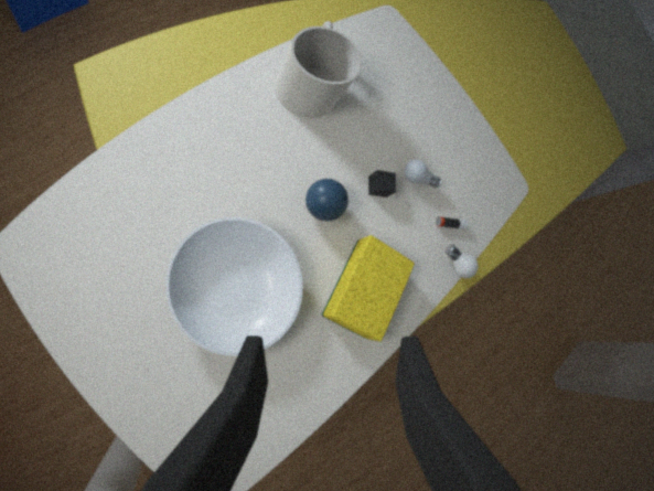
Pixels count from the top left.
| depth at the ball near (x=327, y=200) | 37.6 centimeters. |
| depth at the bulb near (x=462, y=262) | 45.0 centimeters. |
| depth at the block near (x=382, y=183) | 42.5 centimeters. |
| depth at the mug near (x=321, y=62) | 43.1 centimeters. |
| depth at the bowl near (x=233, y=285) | 37.2 centimeters. |
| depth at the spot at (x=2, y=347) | 85.3 centimeters. |
